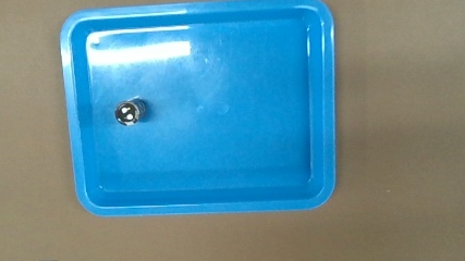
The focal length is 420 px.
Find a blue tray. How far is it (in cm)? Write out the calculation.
Position in the image: (224, 79)
Endpoints: (68, 112), (333, 101)
Apparent size = sqrt((333 - 68)^2 + (112 - 101)^2) = 265 px
Real size ≈ 33.2 cm
Depth = focal length * real size / apparent size = 420 * 33.2 / 265 = 52.6 cm
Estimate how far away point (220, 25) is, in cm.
53.4
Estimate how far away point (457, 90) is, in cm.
53.6
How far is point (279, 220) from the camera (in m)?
0.573
